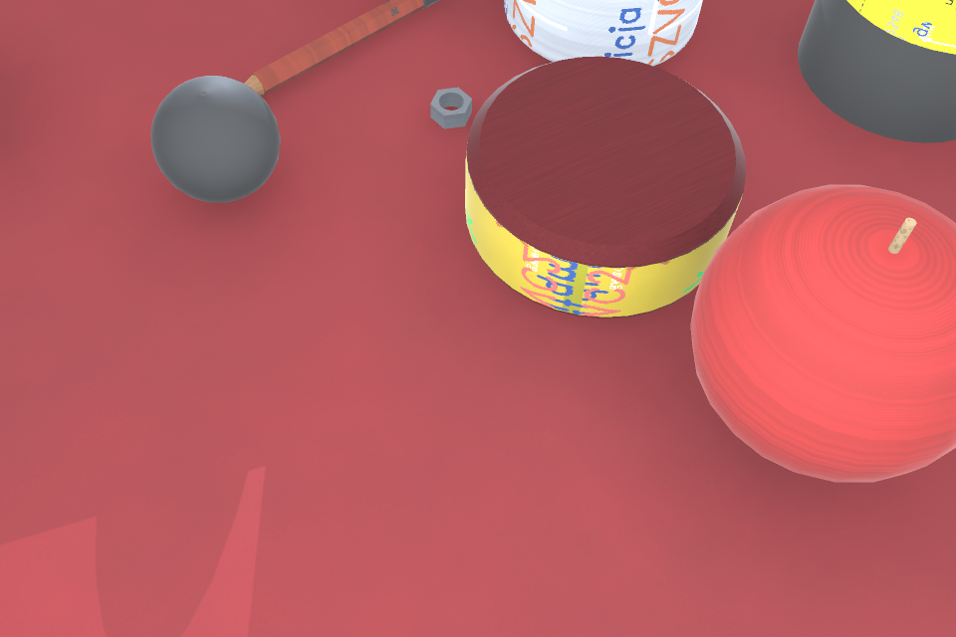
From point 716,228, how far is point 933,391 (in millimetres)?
81

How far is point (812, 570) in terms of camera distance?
10.26 inches

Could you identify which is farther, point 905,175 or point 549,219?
point 905,175

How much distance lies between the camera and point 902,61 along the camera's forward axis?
1.058 feet

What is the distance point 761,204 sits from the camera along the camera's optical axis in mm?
330

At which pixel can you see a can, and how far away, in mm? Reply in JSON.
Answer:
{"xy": [600, 185], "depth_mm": 287}

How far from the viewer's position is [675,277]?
0.288 meters

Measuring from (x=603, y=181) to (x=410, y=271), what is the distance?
68mm

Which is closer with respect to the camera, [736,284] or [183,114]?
[736,284]

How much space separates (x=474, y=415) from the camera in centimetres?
28.4

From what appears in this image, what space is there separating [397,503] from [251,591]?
4.4cm

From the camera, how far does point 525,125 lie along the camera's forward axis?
0.982 feet

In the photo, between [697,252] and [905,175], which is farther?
[905,175]

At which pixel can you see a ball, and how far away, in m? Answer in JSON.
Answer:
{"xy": [215, 138], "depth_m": 0.295}

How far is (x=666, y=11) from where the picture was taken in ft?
1.114

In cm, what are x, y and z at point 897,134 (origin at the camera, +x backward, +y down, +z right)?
(-34.6, -6.5, 14.8)

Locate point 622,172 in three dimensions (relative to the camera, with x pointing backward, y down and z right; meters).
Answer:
(-0.290, -0.043, 0.043)

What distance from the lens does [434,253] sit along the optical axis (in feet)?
1.036

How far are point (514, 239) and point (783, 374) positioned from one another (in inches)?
3.48
